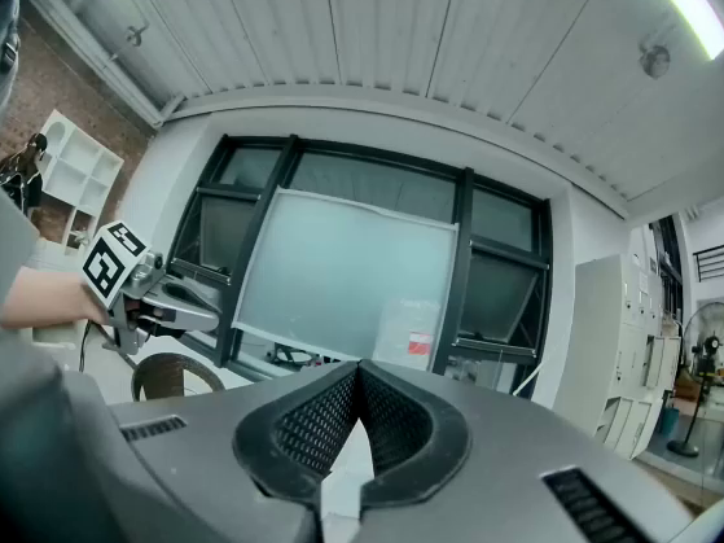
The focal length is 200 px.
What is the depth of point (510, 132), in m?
1.237
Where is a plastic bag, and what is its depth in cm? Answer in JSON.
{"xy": [407, 333], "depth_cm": 84.0}
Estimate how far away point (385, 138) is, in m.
1.519
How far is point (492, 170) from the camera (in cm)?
148.8
